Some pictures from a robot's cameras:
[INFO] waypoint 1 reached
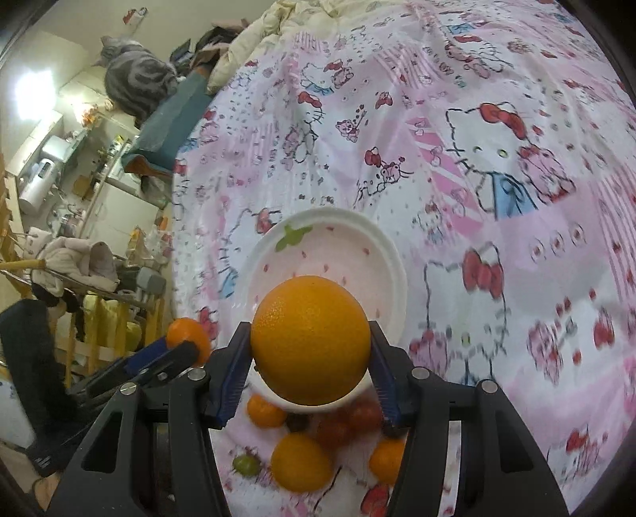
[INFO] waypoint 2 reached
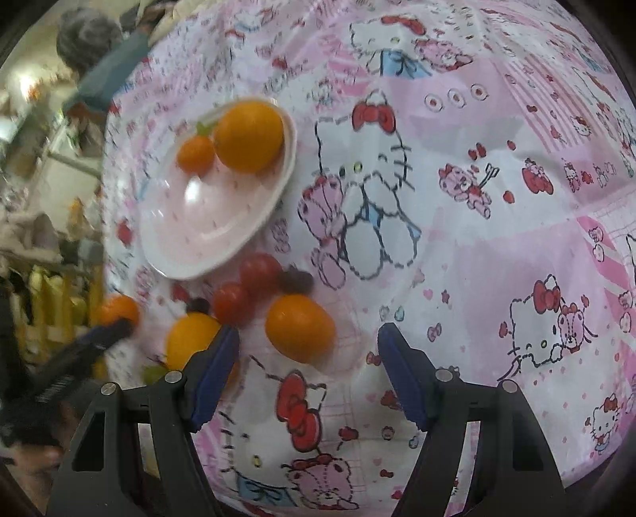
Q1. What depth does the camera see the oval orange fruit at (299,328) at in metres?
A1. It's 0.131 metres away.

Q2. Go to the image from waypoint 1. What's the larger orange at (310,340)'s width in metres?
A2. Around 0.052 metres, I'd say.

